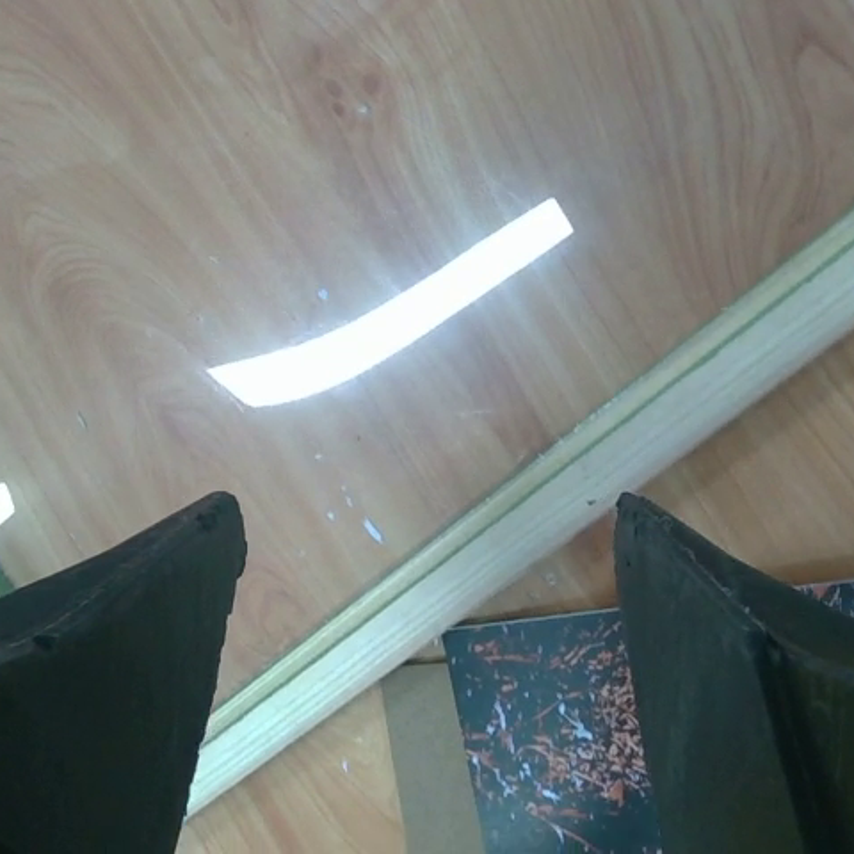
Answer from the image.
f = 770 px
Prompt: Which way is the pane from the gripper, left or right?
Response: left

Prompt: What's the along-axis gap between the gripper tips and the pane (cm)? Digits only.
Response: 11.9

